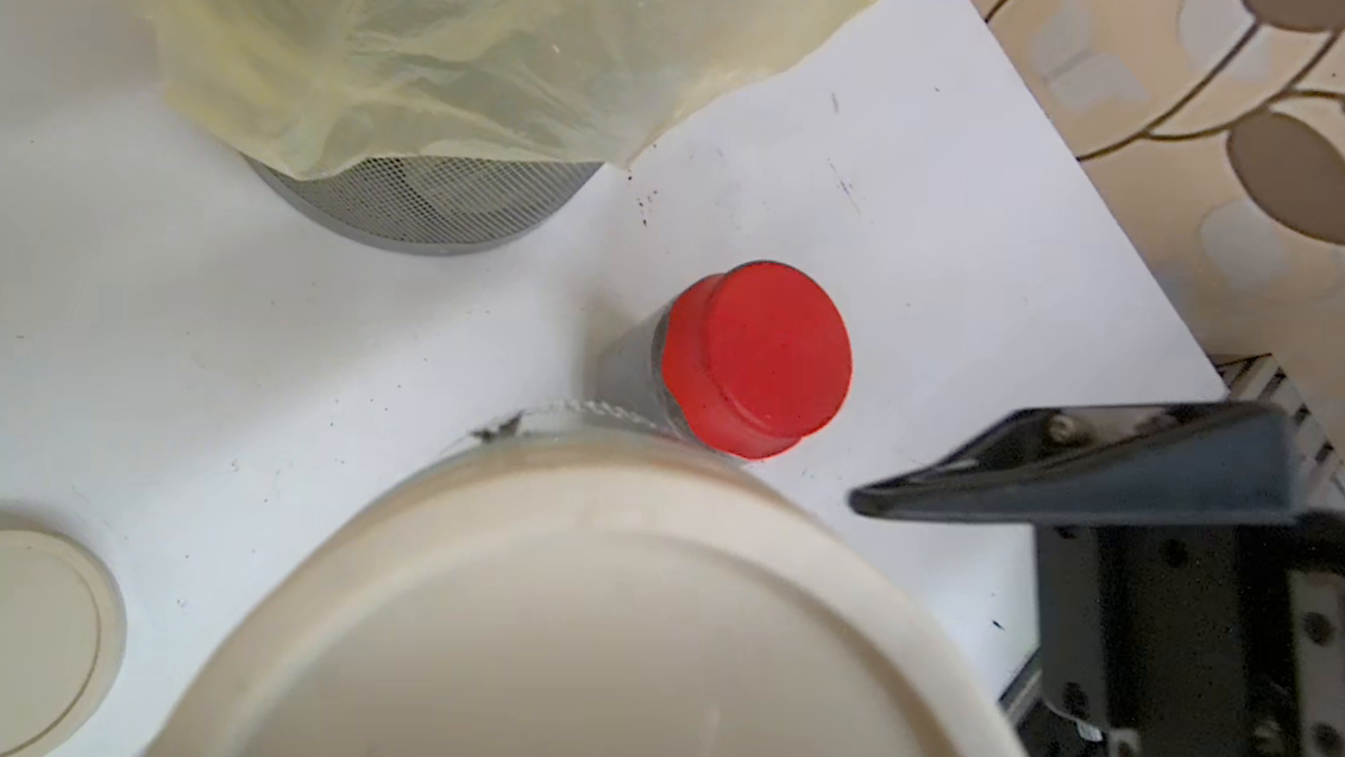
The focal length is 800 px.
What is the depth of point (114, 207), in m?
0.356
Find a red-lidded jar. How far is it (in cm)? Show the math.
Location: (731, 367)
Edges: (676, 298), (787, 448)
Apparent size = sqrt((787 - 676)**2 + (448 - 298)**2) = 187 px
Physical size ~ 6.6 cm
Depth = focal length * physical size / apparent size = 800 * 6.6 / 187 = 28.2 cm
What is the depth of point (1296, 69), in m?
0.516
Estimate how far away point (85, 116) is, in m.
0.363
